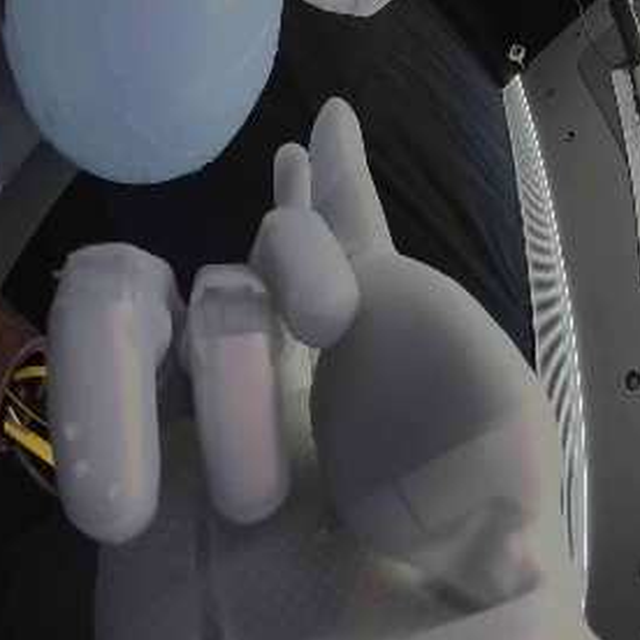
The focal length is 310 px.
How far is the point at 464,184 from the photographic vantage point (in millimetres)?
1415

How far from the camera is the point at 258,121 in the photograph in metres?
0.874

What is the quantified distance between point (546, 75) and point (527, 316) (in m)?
1.744

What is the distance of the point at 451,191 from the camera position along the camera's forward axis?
133.2 centimetres

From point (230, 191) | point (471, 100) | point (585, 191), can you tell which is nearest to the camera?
point (230, 191)

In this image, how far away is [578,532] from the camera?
92.3 centimetres

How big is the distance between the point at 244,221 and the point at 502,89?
279.9 centimetres

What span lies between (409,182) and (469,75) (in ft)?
4.738

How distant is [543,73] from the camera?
1770mm

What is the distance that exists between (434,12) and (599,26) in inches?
54.91

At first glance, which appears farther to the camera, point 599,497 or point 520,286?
point 520,286

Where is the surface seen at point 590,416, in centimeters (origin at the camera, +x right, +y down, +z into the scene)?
(116.2, 41.5, 105.1)

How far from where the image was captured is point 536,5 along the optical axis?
5.200 ft

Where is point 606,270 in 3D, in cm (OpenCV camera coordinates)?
(141.0, -12.3, 112.2)

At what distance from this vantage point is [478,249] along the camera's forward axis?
4.439ft

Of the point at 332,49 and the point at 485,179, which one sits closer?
the point at 332,49

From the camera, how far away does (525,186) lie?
1732 millimetres

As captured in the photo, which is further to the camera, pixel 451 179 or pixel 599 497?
pixel 451 179

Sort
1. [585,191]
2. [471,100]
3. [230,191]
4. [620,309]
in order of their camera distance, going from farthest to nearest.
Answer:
[471,100] > [585,191] > [620,309] > [230,191]

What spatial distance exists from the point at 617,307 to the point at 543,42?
2129 millimetres

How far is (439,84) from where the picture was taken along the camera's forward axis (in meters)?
1.539

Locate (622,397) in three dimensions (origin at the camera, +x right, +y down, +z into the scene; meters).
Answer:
(1.254, 0.351, 0.935)

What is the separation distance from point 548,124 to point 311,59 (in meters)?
1.831
